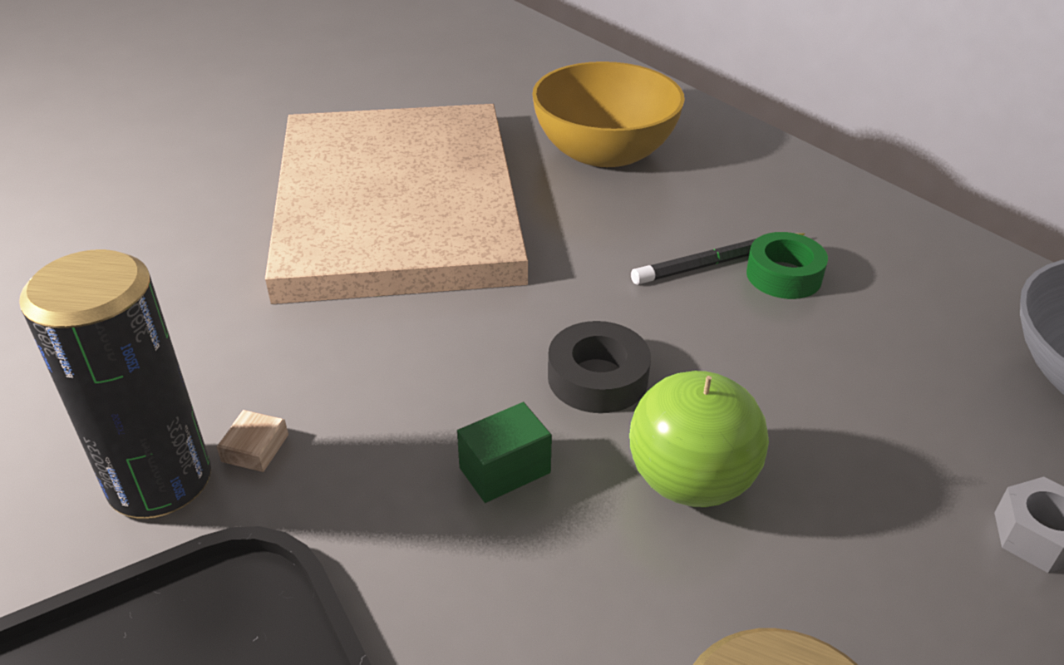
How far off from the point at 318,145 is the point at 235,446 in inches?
12.03

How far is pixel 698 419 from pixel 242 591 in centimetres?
22.9

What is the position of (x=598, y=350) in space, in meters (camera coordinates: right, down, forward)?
(0.040, 0.011, 0.561)

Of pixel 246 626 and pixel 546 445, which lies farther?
pixel 546 445

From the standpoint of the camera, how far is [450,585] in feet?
1.454

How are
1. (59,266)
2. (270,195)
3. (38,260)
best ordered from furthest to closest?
1. (270,195)
2. (38,260)
3. (59,266)

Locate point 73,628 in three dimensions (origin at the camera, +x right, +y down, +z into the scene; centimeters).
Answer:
(-20.7, 13.4, 42.1)

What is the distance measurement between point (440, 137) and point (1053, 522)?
1.610 ft

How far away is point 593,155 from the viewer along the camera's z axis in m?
0.704

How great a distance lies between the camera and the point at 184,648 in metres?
0.414

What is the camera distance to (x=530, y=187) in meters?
0.715

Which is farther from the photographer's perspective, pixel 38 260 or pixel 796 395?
pixel 38 260

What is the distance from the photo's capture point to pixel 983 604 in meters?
0.437

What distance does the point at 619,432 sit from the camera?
1.705ft

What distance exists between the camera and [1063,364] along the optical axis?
50.0cm

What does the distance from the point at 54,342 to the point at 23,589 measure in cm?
13.2

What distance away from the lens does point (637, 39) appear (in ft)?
3.983
